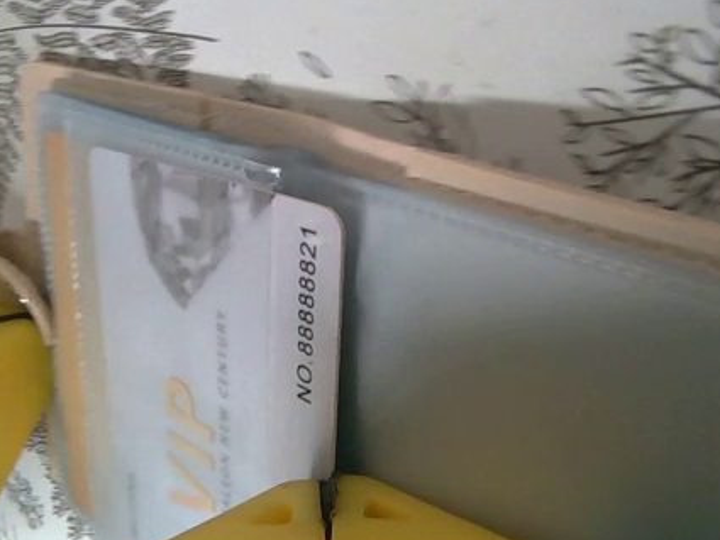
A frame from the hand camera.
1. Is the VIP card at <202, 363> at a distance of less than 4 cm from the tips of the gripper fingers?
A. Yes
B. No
A
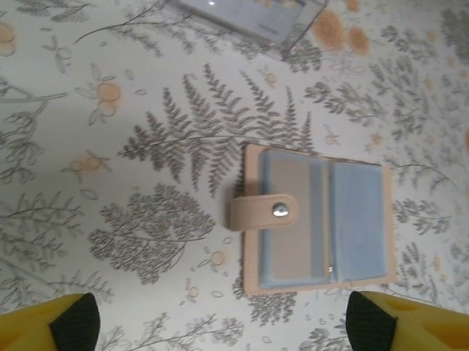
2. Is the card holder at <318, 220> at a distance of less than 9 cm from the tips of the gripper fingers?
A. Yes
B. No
B
